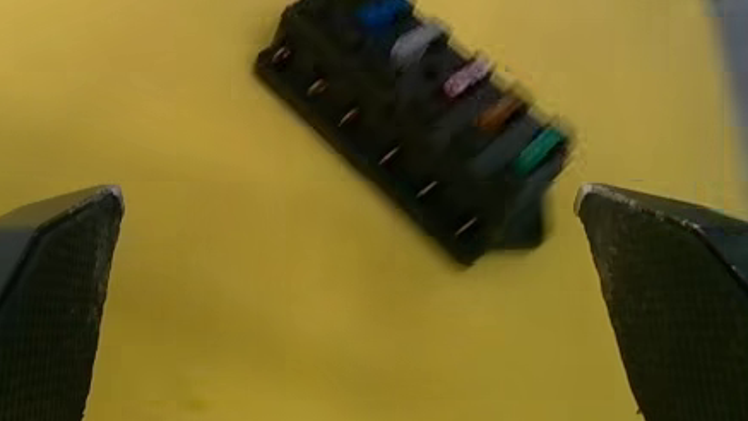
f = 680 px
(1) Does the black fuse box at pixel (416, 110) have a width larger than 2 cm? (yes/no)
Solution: Yes
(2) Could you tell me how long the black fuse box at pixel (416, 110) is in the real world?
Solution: It measures roughly 10.7 cm.
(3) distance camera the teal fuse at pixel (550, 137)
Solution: Somewhere near 20.2 cm.
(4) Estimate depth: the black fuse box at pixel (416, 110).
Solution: Its depth is about 20.1 cm.
